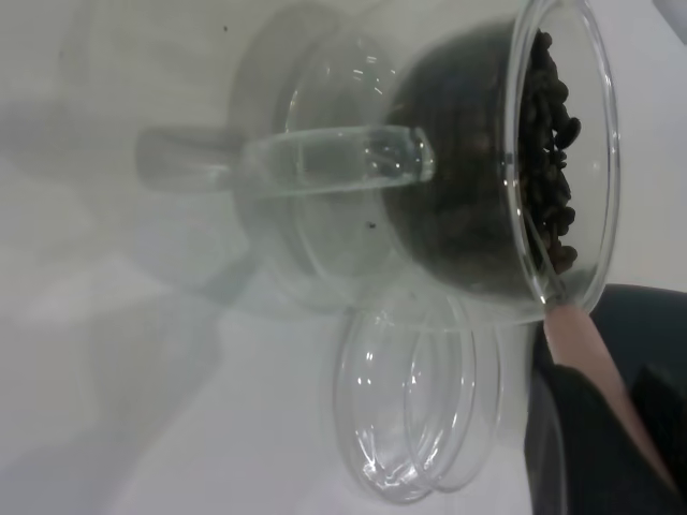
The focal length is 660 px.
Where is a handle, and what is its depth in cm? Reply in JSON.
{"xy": [349, 158], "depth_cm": 13.7}
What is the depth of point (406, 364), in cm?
26.0
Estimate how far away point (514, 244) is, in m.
0.155
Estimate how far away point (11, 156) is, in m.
0.139
